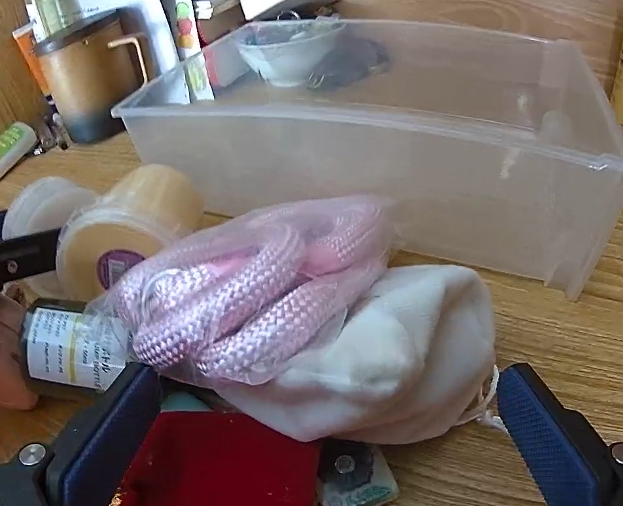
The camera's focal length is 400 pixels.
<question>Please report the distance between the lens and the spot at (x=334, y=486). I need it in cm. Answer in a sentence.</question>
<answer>Seen from the camera, the spot at (x=334, y=486) lies at a depth of 11.6 centimetres.</answer>
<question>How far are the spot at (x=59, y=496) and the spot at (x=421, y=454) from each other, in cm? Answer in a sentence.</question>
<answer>The distance separating the spot at (x=59, y=496) and the spot at (x=421, y=454) is roughly 11.8 centimetres.</answer>
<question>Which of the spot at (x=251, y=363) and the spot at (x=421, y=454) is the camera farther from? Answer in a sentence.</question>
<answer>Between the spot at (x=251, y=363) and the spot at (x=421, y=454), the one lying at greater depth is the spot at (x=421, y=454).</answer>
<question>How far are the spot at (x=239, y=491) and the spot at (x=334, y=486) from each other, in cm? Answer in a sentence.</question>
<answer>A string stretched from the spot at (x=239, y=491) to the spot at (x=334, y=486) would measure 3.1 centimetres.</answer>
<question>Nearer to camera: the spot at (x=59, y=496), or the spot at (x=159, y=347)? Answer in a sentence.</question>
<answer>Of the spot at (x=59, y=496) and the spot at (x=159, y=347), the shallower in depth is the spot at (x=59, y=496).</answer>
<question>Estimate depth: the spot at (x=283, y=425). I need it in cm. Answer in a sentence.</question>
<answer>Seen from the camera, the spot at (x=283, y=425) lies at a depth of 10.9 centimetres.</answer>
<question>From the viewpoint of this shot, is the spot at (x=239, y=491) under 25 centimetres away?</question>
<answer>yep</answer>
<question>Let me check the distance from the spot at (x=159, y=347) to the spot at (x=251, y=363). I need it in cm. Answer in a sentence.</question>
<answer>distance from the spot at (x=159, y=347) to the spot at (x=251, y=363) is roughly 2.6 centimetres</answer>
